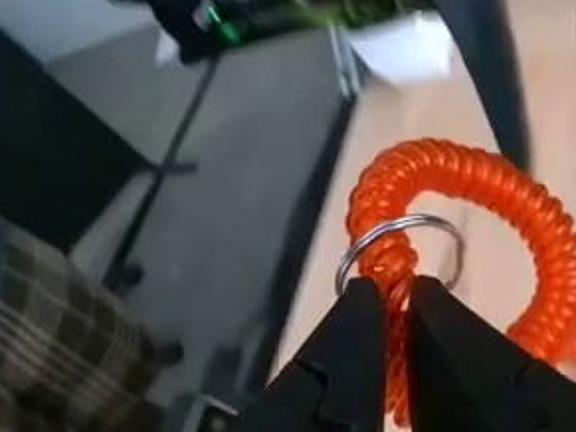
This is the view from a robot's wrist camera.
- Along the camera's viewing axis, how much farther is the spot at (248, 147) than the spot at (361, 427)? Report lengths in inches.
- Roughly 87.5in
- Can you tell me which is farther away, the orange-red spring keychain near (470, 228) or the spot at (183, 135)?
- The spot at (183, 135)
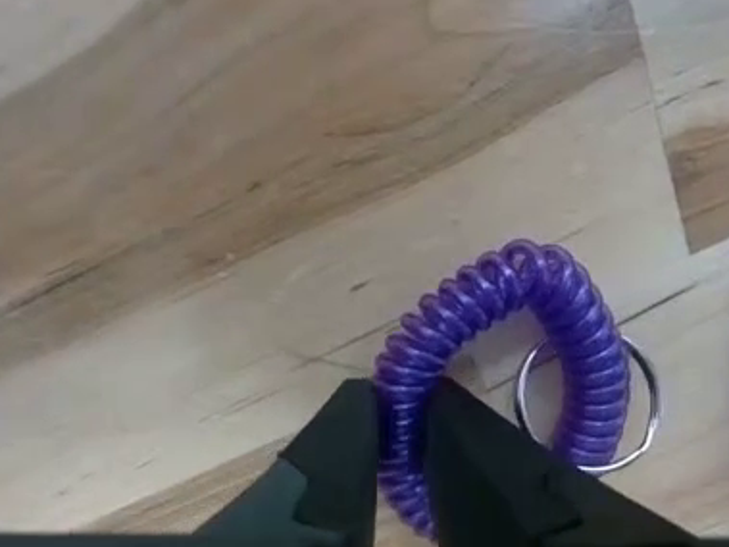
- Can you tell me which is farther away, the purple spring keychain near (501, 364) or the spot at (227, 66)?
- The purple spring keychain near (501, 364)
